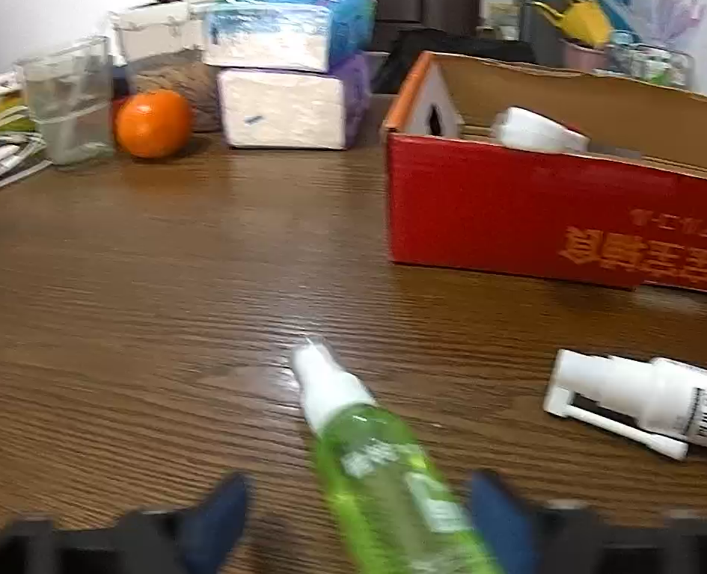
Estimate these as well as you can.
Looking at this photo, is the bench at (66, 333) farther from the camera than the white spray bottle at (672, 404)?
Yep.

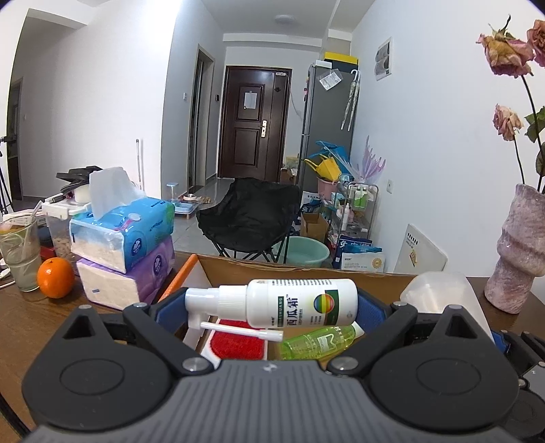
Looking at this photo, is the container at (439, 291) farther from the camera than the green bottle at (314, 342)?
Nope.

